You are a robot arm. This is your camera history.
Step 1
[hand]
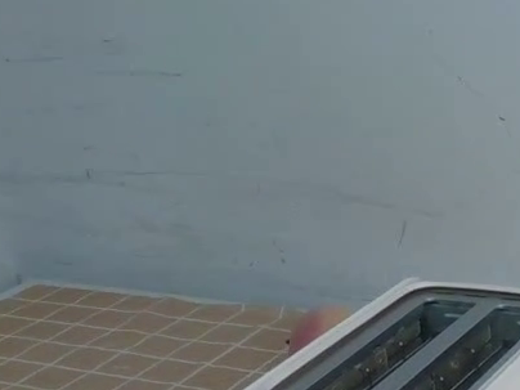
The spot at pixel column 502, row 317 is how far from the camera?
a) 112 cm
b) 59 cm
b)
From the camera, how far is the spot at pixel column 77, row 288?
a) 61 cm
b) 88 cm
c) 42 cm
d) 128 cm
d)
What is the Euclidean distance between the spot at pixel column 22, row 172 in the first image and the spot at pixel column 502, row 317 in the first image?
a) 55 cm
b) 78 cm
b)
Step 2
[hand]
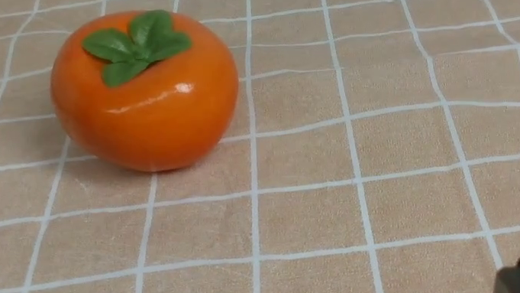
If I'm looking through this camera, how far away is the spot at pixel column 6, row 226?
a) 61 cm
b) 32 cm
b)
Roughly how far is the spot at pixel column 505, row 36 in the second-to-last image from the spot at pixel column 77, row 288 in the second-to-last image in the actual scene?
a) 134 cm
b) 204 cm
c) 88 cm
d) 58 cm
d)
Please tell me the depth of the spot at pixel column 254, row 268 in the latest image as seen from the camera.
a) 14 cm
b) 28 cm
b)
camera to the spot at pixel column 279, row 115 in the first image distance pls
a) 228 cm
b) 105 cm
b)
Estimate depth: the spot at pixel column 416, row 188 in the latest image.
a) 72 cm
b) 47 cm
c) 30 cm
c)
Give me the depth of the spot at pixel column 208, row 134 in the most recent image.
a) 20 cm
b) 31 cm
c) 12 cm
b)
